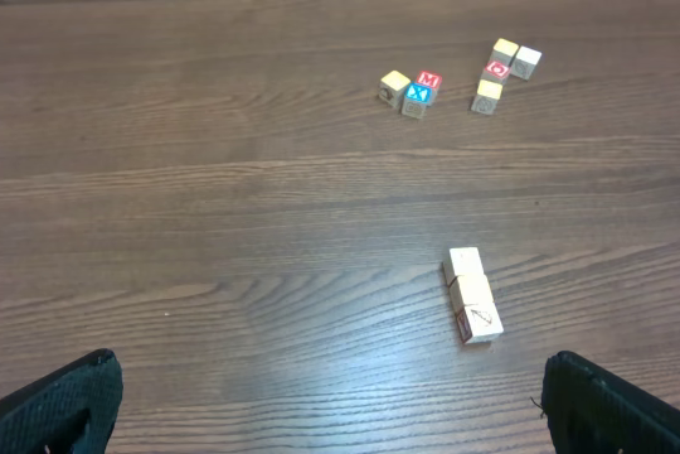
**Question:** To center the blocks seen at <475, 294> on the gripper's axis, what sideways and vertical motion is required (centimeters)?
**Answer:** right: 14 and down: 16

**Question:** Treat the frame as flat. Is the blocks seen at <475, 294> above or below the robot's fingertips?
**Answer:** above

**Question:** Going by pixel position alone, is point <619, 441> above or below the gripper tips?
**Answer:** below

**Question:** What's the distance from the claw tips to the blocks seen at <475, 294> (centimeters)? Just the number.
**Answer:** 34

